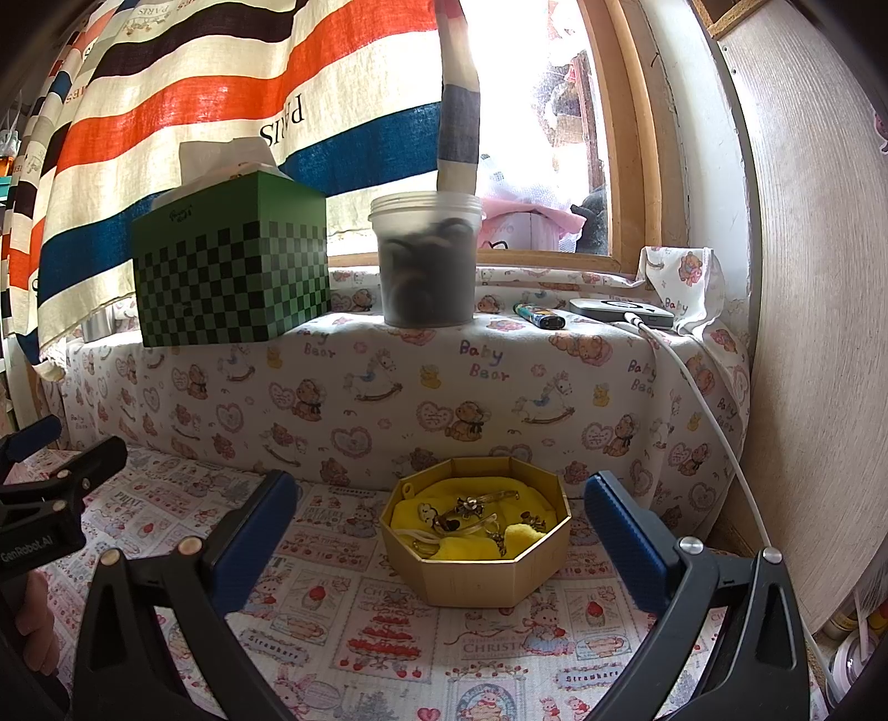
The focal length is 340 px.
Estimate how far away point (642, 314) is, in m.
0.251
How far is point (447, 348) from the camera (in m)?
0.239
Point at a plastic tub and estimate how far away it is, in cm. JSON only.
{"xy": [427, 234], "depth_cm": 23.5}
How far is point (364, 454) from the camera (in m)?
0.275
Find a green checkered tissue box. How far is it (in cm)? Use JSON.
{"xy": [229, 264], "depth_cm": 21.1}
